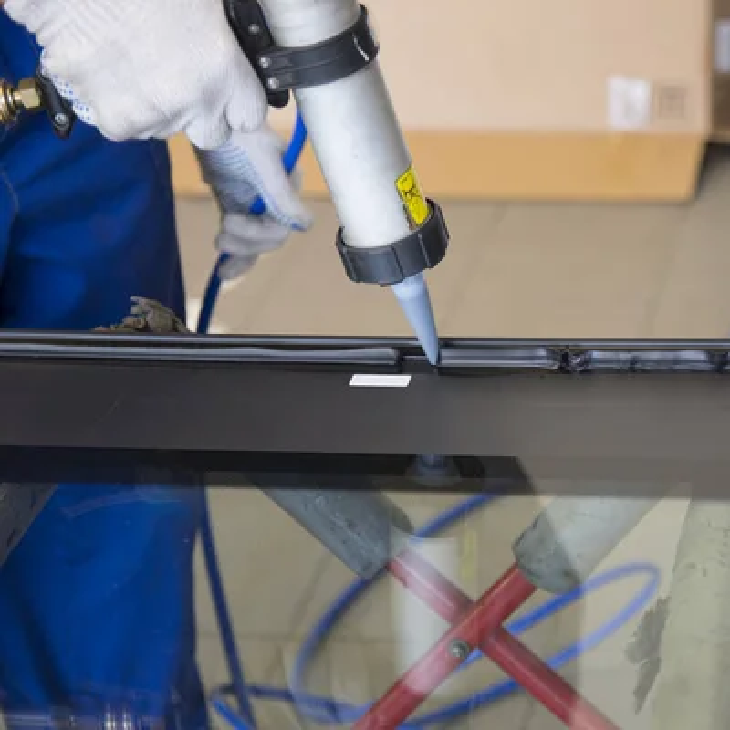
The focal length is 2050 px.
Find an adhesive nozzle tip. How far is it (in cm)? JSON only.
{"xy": [420, 314], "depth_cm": 127.2}
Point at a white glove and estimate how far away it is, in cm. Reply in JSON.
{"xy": [241, 192], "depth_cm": 164.7}
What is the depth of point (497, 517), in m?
1.26
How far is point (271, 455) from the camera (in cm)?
126.0
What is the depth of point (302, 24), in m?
1.18
